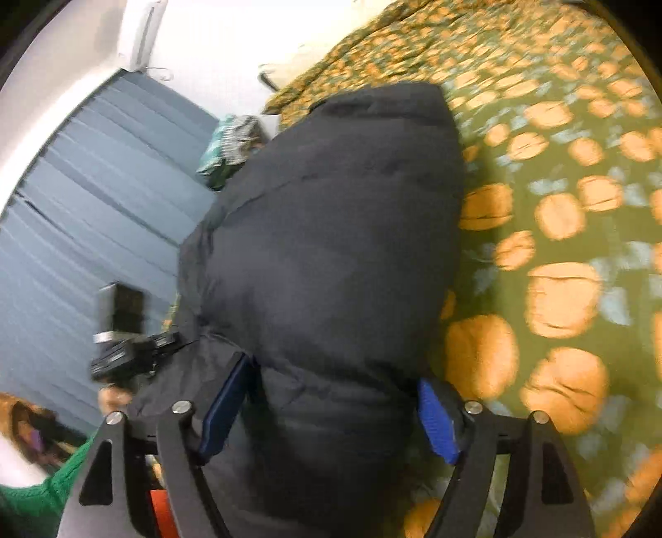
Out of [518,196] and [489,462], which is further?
[518,196]

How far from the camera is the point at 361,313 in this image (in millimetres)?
96

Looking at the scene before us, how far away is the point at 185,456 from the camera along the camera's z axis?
50 mm

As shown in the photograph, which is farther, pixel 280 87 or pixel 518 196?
pixel 280 87

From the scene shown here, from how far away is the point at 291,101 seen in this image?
1.194m

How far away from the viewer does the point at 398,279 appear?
0.324 feet

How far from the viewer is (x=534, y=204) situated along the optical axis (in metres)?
0.136

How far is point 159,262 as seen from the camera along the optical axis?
5.037 ft

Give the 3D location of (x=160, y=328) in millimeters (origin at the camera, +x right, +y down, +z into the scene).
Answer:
(-1172, 292, 1517)

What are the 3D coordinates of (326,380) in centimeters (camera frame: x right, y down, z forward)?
(0.0, 3.6, 9.6)

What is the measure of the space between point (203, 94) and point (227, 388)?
2.437 meters

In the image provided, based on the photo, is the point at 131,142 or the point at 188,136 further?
the point at 188,136

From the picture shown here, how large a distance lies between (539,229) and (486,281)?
2.26 inches

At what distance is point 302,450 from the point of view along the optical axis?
0.088 metres

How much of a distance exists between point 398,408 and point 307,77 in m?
1.445

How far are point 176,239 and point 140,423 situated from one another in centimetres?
190.3

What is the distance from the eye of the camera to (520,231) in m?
0.141
